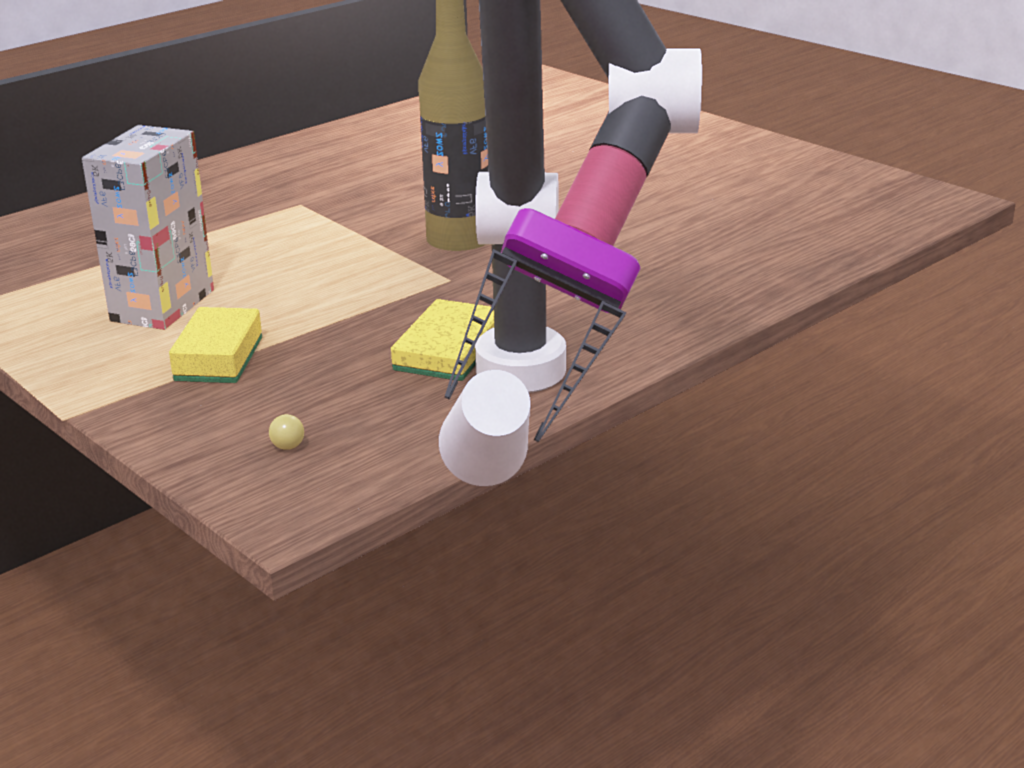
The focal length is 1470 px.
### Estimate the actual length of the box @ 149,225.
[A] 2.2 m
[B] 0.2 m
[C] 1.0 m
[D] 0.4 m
[B] 0.2 m

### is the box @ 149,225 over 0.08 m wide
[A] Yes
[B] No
[A] Yes

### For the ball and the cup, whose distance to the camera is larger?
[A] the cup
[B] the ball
[B] the ball

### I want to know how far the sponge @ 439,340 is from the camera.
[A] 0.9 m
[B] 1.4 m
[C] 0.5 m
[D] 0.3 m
[B] 1.4 m

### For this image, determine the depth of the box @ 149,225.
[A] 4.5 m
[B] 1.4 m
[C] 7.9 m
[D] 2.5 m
[B] 1.4 m

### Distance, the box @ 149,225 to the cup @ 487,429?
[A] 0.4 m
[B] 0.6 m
[B] 0.6 m

